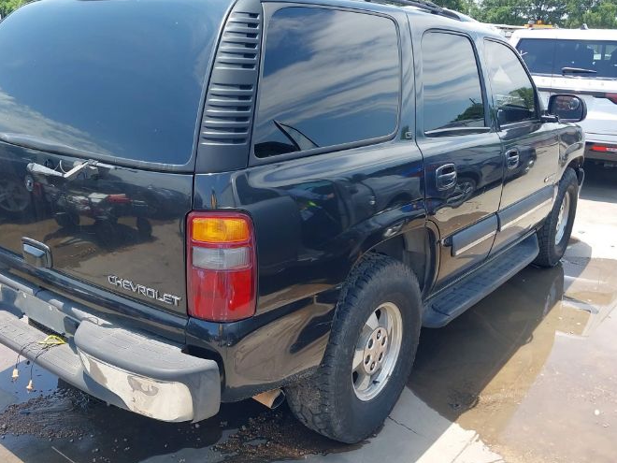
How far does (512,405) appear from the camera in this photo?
11.1ft

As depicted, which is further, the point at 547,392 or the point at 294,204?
the point at 547,392

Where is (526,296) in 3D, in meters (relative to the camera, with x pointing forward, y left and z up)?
(4.91, -1.70, -0.50)

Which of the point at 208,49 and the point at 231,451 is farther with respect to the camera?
the point at 231,451

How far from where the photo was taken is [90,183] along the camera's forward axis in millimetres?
2290

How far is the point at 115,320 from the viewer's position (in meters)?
2.39

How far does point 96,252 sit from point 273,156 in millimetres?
775

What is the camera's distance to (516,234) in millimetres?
4386

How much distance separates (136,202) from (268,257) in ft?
1.68

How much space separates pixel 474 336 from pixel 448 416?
102cm

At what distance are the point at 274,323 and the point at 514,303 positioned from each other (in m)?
2.99

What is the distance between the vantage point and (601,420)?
10.8ft

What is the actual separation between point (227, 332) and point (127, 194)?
61cm

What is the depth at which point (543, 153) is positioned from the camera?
177 inches

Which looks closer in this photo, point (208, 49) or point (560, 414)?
point (208, 49)

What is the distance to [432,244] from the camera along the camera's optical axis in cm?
319

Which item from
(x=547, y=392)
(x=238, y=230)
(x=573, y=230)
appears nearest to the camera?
(x=238, y=230)

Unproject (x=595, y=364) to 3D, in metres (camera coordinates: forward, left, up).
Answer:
(3.89, -1.76, -0.81)

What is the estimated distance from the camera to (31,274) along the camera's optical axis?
2648mm

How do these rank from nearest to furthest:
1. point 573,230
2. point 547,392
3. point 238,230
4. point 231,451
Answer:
point 238,230, point 231,451, point 547,392, point 573,230

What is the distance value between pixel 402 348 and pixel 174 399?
138 cm

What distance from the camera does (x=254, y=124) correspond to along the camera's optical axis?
2.20m

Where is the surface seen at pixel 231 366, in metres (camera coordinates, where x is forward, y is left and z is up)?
(2.19, 0.27, -0.47)
